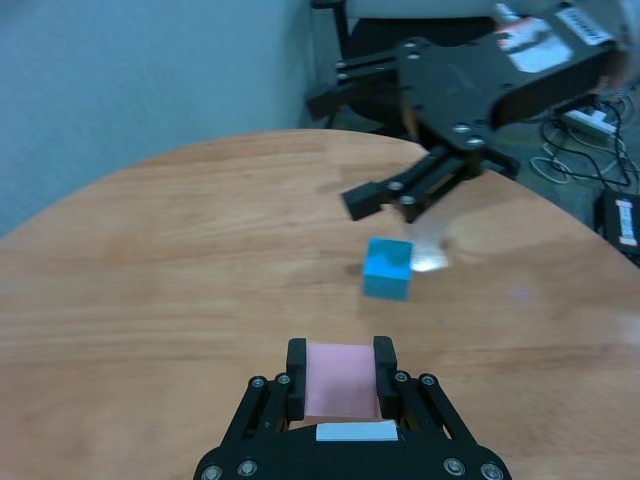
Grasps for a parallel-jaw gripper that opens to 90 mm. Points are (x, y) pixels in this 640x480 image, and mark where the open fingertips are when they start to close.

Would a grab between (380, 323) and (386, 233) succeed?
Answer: Yes

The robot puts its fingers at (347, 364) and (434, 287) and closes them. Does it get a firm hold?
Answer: No

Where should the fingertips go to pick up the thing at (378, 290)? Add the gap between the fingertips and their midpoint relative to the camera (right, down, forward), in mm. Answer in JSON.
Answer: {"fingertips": [[351, 270], [424, 281]], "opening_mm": 52, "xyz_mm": [51, 22, 278]}

